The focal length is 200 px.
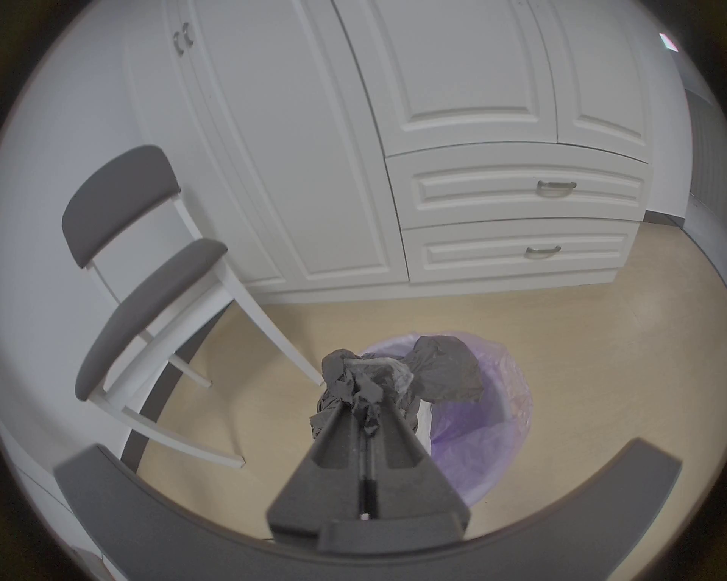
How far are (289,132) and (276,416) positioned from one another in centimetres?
73.1

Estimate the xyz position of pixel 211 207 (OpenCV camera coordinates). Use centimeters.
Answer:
(-52.6, -28.7, 54.1)

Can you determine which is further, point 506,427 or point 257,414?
point 257,414

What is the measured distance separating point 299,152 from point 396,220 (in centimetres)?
29.2

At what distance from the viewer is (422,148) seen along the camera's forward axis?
34.6 cm

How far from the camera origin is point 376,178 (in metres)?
0.41

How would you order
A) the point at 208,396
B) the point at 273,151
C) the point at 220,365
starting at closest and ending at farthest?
the point at 273,151
the point at 208,396
the point at 220,365

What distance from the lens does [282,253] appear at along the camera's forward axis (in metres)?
0.63

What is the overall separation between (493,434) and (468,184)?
0.45 metres

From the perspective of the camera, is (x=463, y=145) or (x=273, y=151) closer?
(x=463, y=145)

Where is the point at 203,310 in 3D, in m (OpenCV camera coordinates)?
(-0.257, 0.031, 0.260)

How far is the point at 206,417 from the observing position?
49.1 centimetres

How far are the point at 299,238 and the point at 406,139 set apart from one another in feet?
1.31

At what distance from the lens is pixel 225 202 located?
0.52 m

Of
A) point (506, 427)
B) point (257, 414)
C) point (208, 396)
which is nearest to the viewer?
point (506, 427)

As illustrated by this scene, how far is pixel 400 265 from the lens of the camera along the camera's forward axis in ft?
1.88

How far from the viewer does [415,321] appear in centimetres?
59.3

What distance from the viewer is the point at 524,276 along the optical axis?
500 mm

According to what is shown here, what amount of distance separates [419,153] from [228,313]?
1129 mm

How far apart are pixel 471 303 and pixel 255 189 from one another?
2.412 ft

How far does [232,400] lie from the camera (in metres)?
0.53

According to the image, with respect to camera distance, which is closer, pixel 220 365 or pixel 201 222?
pixel 201 222

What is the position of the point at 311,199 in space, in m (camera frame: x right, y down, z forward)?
(-0.135, -0.240, 0.477)
